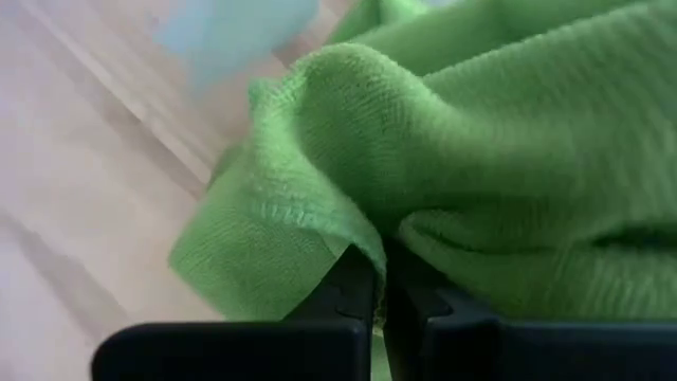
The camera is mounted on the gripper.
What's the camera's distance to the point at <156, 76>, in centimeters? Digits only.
21.5
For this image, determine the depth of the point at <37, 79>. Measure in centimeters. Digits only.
21.7
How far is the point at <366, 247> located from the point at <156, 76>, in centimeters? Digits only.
19.5
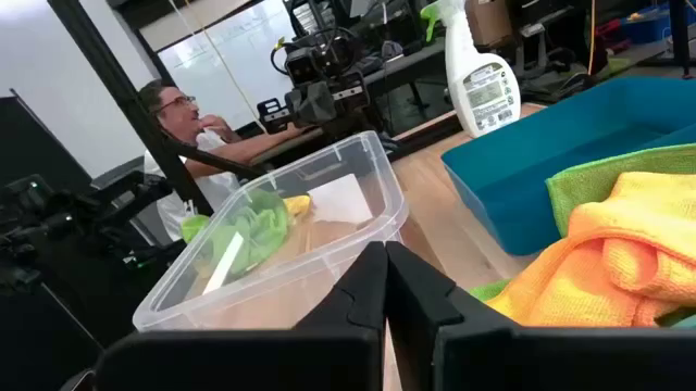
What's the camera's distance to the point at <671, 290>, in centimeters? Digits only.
17.6
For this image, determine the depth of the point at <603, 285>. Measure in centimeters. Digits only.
20.5
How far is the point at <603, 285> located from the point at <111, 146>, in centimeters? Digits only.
345.8
